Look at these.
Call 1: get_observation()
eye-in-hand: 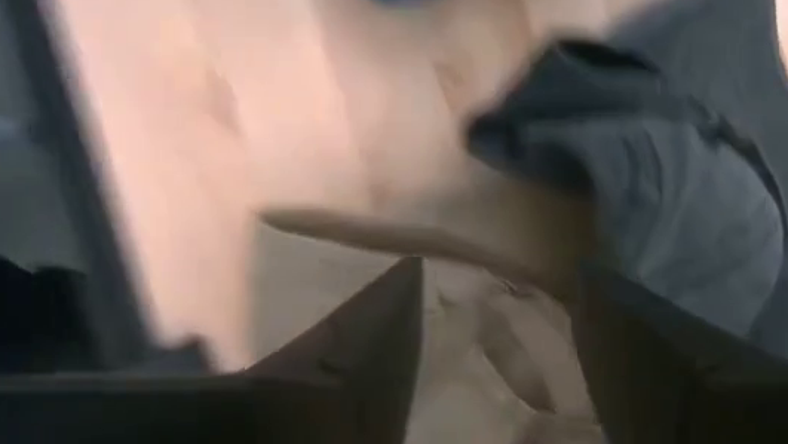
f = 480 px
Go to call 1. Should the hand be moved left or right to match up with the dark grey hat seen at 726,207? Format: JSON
{"value": "right"}

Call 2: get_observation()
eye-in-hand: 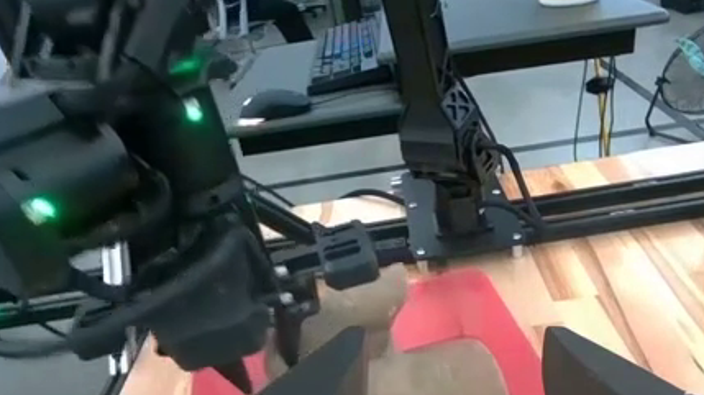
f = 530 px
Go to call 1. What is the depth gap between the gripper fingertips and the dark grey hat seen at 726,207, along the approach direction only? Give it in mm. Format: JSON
{"value_mm": 94}

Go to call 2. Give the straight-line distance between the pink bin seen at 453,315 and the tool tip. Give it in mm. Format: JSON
{"value_mm": 391}

